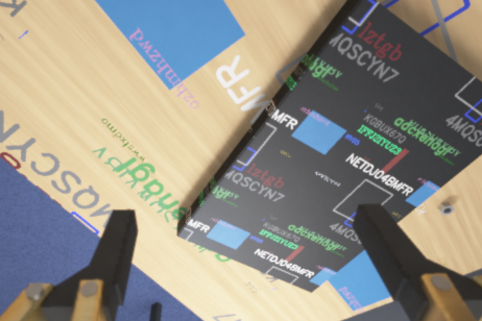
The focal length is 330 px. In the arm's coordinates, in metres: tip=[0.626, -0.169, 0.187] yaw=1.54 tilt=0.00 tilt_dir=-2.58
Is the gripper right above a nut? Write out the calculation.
Nut: pixel (446, 208)
Spot straight below the gripper: (222, 93)
Offset right in the image ≈ 0.191 m
Offset up in the image ≈ -0.108 m
Image right, in the arm's axes = (cos(yaw), sin(yaw)) = (cos(1.54), sin(1.54)) = (0.031, 1.000)
Image up, in the arm's axes = (-sin(yaw), cos(yaw)) = (-1.000, 0.031)
Move = offset right × image right + offset up × image up = 0.191 × (0.031, 1.000) + (-0.108) × (-1.000, 0.031) = (0.114, 0.188) m
Target = tip + move = (0.626, -0.169) + (0.114, 0.188) = (0.740, 0.019) m
Length of the move = √(0.114² + 0.188²) = 0.220 m
Lined up (within 0.02 m)? 0.220 ≥ 0.02, so no
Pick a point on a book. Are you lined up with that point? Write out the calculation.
Book: pixel (345, 147)
Spot straight below the gripper: (222, 93)
Offset right in the image ≈ 0.086 m
Offset up in the image ≈ -0.036 m
Image right, in the arm's axes = (cos(yaw), sin(yaw)) = (cos(1.54), sin(1.54)) = (0.031, 1.000)
Image up, in the arm's axes = (-sin(yaw), cos(yaw)) = (-1.000, 0.031)
Move = offset right × image right + offset up × image up = 0.086 × (0.031, 1.000) + (-0.036) × (-1.000, 0.031) = (0.039, 0.085) m
Target = tip + move = (0.626, -0.169) + (0.039, 0.085) = (0.665, -0.084) m
Length of the move = √(0.039² + 0.085²) = 0.094 m
Lined up (within 0.02 m)? 0.094 ≥ 0.02, so no
